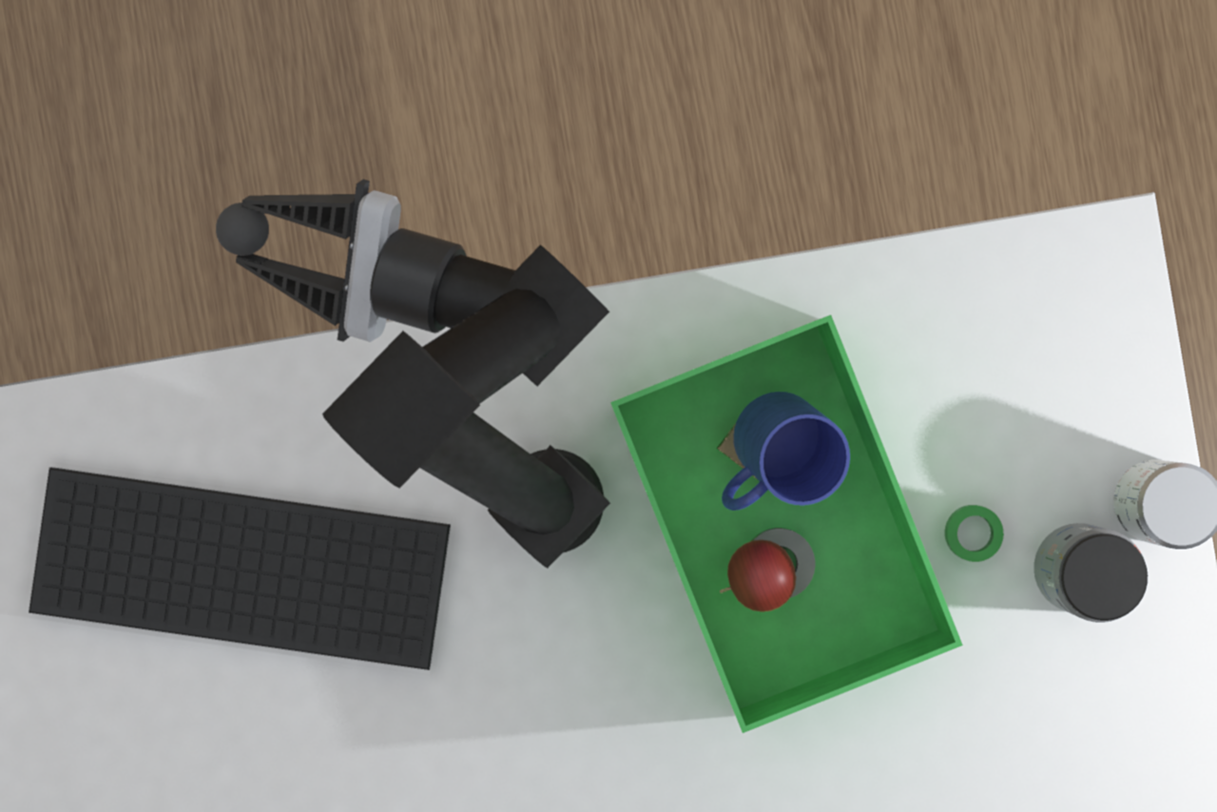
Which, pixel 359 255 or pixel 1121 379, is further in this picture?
pixel 1121 379

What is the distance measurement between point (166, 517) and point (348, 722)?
24.2cm

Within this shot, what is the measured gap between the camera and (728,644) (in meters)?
2.28

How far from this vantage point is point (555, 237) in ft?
10.41

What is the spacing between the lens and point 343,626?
2.27 meters

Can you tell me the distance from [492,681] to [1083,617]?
20.48 inches

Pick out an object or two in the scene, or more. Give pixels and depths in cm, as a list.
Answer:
- mug [786, 452]: 224.3 cm

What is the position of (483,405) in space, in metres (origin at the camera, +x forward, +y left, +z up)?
(2.283, 0.111, 0.000)

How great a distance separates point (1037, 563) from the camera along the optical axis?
2258 millimetres

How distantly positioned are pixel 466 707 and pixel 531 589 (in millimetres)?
121

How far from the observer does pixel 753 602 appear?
2.21m

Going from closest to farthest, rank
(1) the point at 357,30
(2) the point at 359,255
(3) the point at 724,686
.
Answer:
(2) the point at 359,255 → (3) the point at 724,686 → (1) the point at 357,30

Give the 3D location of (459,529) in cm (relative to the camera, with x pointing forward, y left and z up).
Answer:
(228.4, 13.2, -10.9)

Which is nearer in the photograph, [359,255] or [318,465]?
[359,255]

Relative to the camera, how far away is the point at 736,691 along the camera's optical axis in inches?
89.80

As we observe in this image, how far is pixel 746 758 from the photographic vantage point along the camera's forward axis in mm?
2284

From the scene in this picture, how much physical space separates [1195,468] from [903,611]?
0.29m

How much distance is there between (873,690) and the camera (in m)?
2.28
